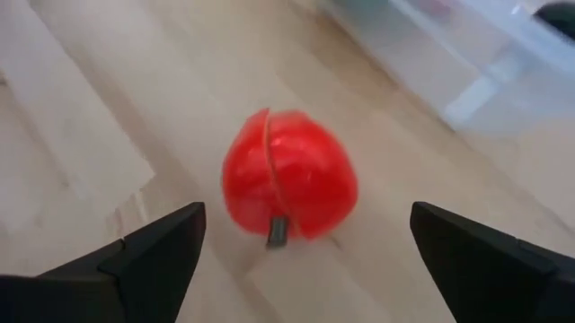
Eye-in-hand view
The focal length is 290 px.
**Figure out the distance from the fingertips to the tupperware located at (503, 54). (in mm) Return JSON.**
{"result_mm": 148}

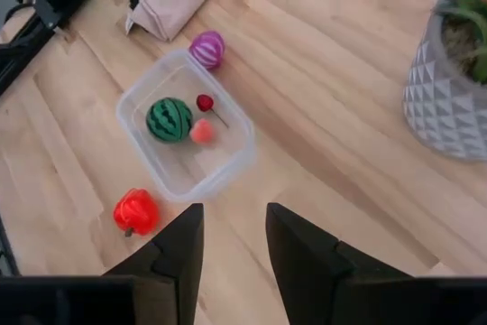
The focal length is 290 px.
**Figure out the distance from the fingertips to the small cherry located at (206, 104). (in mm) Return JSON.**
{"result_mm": 312}

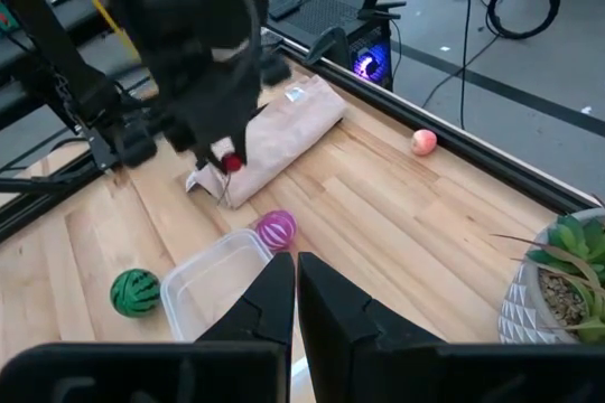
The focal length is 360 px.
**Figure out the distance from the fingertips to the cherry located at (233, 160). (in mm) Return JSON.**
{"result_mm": 303}

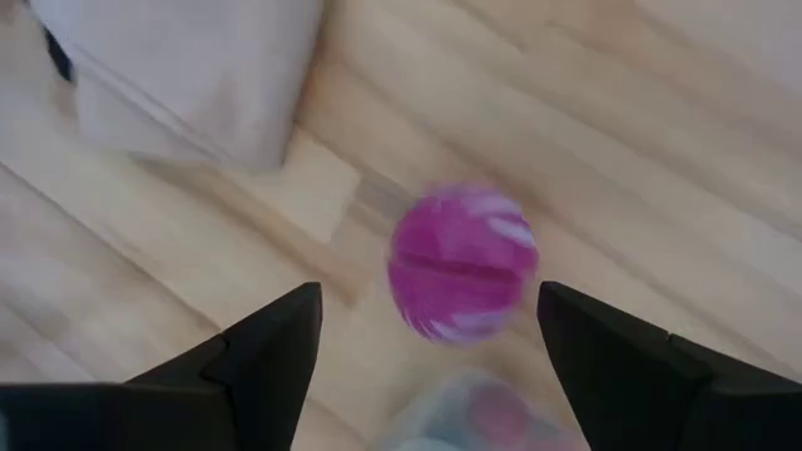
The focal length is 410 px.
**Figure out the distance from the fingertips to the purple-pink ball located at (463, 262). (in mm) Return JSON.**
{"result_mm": 18}

